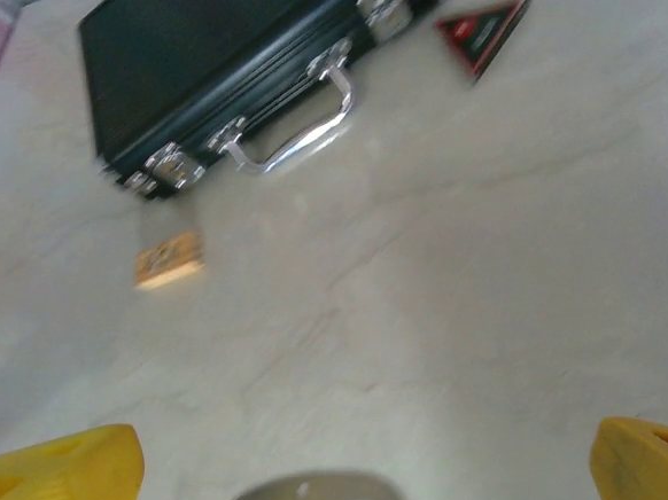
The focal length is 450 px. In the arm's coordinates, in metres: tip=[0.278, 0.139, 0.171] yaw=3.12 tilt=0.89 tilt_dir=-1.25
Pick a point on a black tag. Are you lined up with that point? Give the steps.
Black tag: pixel (475, 34)
Spot straight below the gripper: (484, 447)
Offset right in the picture ≈ 0.025 m
Offset up in the picture ≈ 0.258 m
Picture right, in the arm's axes = (cos(yaw), sin(yaw)) = (cos(3.12), sin(3.12)) = (-1.000, 0.022)
Picture up, in the arm's axes = (-sin(yaw), cos(yaw)) = (-0.022, -1.000)
Move = offset right × picture right + offset up × picture up = 0.025 × (-1.000, 0.022) + 0.258 × (-0.022, -1.000) = (-0.031, -0.257) m
New position = tip + move = (0.278, 0.139) + (-0.031, -0.257) = (0.247, -0.118) m
Length of the move = √((-0.031)² + (-0.257)²) = 0.259 m
Lined up (within 0.02 m)? 0.259 ≥ 0.02, so no
